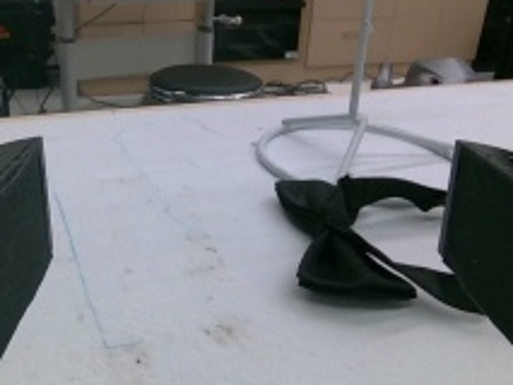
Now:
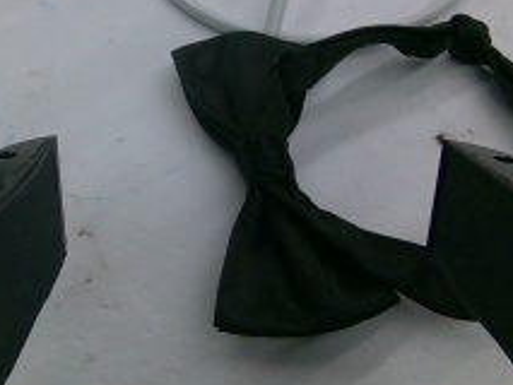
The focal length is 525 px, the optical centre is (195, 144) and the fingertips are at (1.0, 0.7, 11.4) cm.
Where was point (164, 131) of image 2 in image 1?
[265, 220]
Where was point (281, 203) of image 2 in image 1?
[340, 233]
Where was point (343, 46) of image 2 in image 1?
[380, 188]
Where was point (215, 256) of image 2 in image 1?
[294, 271]
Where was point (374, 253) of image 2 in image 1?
[402, 267]
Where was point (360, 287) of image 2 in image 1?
[392, 278]
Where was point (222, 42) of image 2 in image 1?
[307, 179]
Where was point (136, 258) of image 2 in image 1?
[243, 263]
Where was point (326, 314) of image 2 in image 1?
[368, 281]
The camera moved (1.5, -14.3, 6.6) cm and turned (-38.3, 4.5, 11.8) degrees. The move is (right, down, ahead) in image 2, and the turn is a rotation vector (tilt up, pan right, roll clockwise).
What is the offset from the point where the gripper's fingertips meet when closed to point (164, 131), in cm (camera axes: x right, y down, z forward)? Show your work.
Match in image 1: (265, 220)
Lens distortion: small
Corrected for the turn = (265, 220) rotated by (38.3, -4.5, -11.8) degrees = (204, -171)
Disparity in y = -171 - 131 = -302 px
Pixels from centre = -171 - 144 = -315 px
Depth = (focal length * move down - pixels from centre * move ahead) / disparity = (525 * (-14.3) - (-315) * 6.6) / (-302) = (-7507.5 - (-2079)) / (-302) = -5428.5 / (-302) = 18.0 cm
Right of the camera = (x - centre x) * depth / focal length = (164 - 195) * 18.0 / 525 = -1.1 cm
Down from the camera = (y - centre y) * depth / focal length = (131 - 144) * 18.0 / 525 = -0.4 cm
From the fingertips = (right, down, depth) - fingertips = (-1.1, -0.4, 18.0) - (1.0, 0.7, 11.4) = (-2.1, -1.1, 6.6) cm
Between the fingers? no
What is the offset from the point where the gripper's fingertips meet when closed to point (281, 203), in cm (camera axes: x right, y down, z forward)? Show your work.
Match in image 1: (340, 233)
Lens distortion: small
Corrected for the turn = (340, 233) rotated by (38.3, -4.5, -11.8) degrees = (289, -172)
Disparity in y = -172 - 203 = -375 px
Pixels from centre = -172 - 144 = -316 px
Depth = (focal length * move down - pixels from centre * move ahead) / disparity = (525 * (-14.3) - (-316) * 6.6) / (-375) = (-7507.5 - (-2085.6)) / (-375) = -5421.9 / (-375) = 14.5 cm
Right of the camera = (x - centre x) * depth / focal length = (281 - 195) * 14.5 / 525 = 2.4 cm
Down from the camera = (y - centre y) * depth / focal length = (203 - 144) * 14.5 / 525 = 1.6 cm
From the fingertips = (right, down, depth) - fingertips = (2.4, 1.6, 14.5) - (1.0, 0.7, 11.4) = (1.4, 0.9, 3.1) cm
Between the fingers? no
